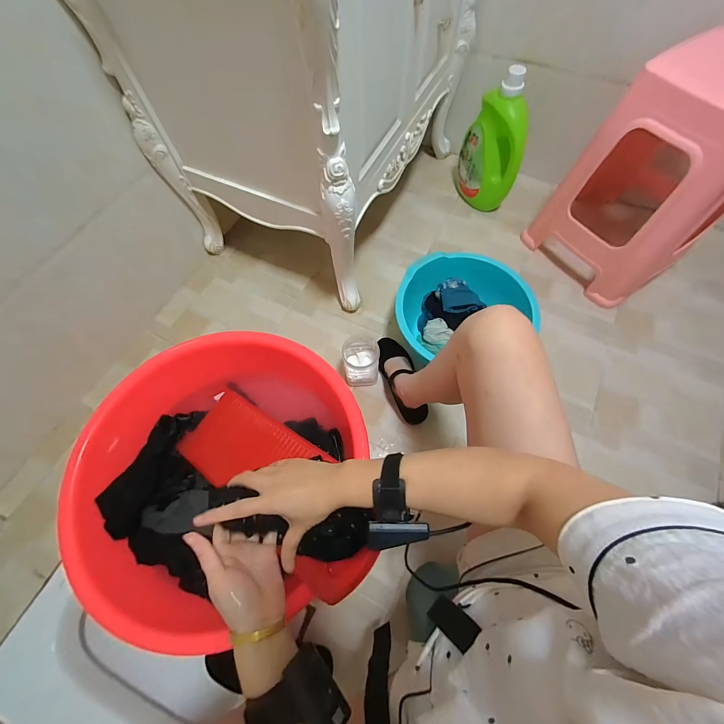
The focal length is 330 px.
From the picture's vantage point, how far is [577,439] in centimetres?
87.0

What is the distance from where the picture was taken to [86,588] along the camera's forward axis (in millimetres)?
561

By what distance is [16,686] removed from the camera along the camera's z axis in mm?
678

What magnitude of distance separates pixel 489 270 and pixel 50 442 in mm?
1255

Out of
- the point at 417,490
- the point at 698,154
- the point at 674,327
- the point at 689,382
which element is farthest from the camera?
the point at 674,327

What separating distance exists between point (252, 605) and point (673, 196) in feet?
3.717

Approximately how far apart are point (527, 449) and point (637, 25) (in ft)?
4.277

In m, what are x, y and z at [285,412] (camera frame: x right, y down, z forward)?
(-0.254, 0.169, 1.092)

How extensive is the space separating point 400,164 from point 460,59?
0.447 metres

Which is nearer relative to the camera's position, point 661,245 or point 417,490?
point 417,490

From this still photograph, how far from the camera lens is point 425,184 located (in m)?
1.235

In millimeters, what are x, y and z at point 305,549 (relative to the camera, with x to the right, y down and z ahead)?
(-95, 315, 551)

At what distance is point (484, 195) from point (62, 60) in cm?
115.5

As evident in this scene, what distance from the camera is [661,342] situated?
99.4 cm

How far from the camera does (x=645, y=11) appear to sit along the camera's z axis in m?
0.893

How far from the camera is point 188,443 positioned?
0.781m

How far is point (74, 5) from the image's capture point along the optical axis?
1.920 ft

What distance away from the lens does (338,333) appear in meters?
1.011

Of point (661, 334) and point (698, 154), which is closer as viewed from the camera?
point (698, 154)

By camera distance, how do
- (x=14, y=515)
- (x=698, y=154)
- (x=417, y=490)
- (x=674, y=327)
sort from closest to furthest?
(x=417, y=490) < (x=698, y=154) < (x=14, y=515) < (x=674, y=327)

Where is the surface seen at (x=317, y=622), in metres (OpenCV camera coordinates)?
(-0.096, 0.561, 0.705)

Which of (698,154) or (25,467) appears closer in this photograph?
(698,154)

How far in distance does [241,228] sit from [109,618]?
1.054m
